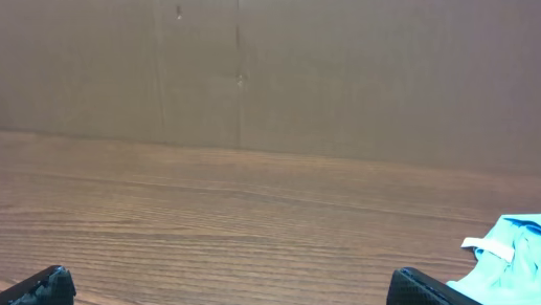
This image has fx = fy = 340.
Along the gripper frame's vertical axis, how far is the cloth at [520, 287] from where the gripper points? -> down by 17.9 cm
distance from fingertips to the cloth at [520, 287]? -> 37.9 cm
